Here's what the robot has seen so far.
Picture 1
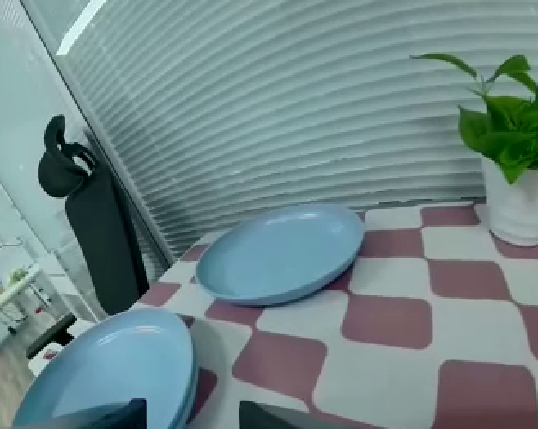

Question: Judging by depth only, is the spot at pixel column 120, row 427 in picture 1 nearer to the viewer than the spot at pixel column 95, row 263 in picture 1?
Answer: Yes.

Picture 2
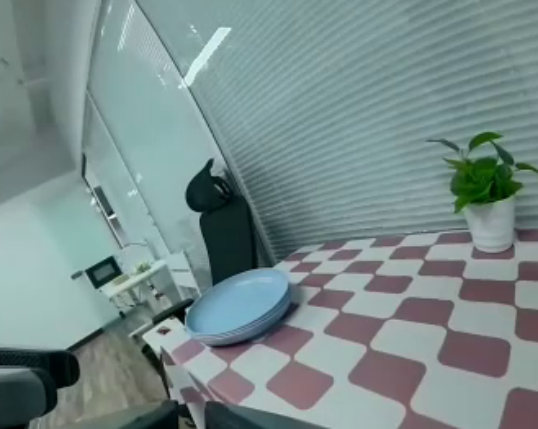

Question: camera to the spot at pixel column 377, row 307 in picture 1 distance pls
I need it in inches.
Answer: 9.8 inches.

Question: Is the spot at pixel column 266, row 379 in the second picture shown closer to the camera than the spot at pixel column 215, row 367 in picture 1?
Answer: No.

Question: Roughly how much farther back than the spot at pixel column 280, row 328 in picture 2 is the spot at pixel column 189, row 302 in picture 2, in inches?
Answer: 29.8 inches.

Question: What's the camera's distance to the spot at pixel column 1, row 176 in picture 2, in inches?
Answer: 95.2 inches.

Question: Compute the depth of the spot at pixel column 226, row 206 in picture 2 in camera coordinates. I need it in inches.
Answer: 38.3 inches.

